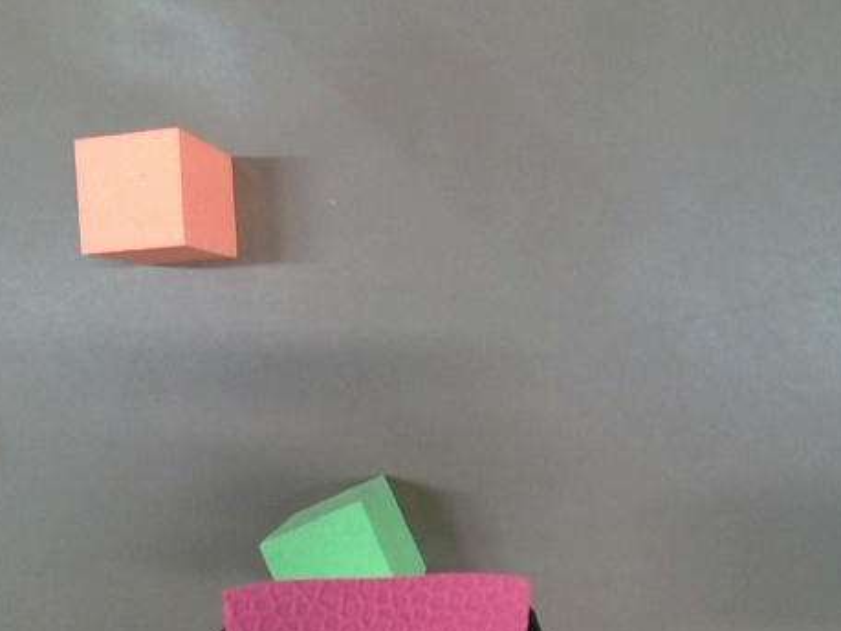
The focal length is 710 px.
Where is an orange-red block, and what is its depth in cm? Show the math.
Position in the image: (156, 193)
Edges: (79, 201), (233, 192)
Size in the image = sqrt((233 - 79)**2 + (201 - 192)**2) = 154 px
True size ~ 8.2 cm
Distance from the camera = focal length * true size / size in the image = 710 * 8.2 / 154 = 37.8 cm
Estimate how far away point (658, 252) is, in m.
0.379
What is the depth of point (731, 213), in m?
0.371
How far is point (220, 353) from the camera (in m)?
0.426
